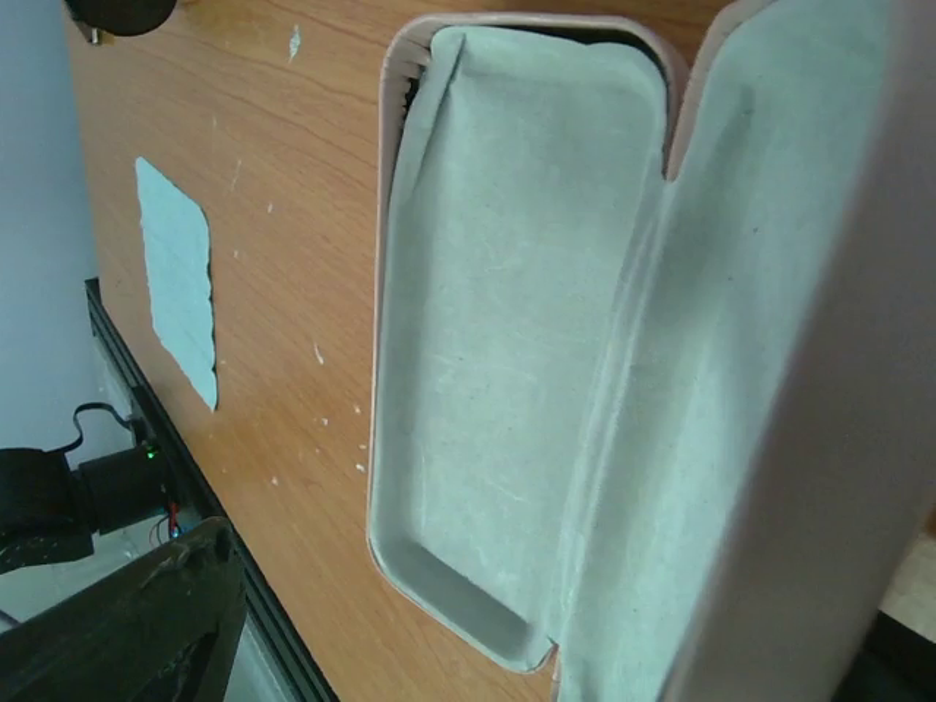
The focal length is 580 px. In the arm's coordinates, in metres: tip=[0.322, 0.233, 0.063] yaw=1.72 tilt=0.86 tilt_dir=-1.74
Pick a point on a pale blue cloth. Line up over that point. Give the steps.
Pale blue cloth: pixel (173, 223)
Going straight down, the gripper lands at: (655, 450)
Gap right in the image ≈ -0.348 m
Gap up in the image ≈ 0.047 m
Image right, in the arm's axes = (cos(yaw), sin(yaw)) = (cos(1.72), sin(1.72)) = (-0.149, 0.989)
Image up, in the arm's axes = (-sin(yaw), cos(yaw)) = (-0.989, -0.149)
Move = gap right · image right + gap up · image up = -0.348 · (-0.149, 0.989) + 0.047 · (-0.989, -0.149) = (0.005, -0.351) m
Goal = tip + move = (0.322, 0.233) + (0.005, -0.351) = (0.327, -0.118) m
Length of the move = √(0.005² + (-0.351)²) = 0.351 m
Already lined up (within 0.02 m)? 0.351 ≥ 0.02, so no
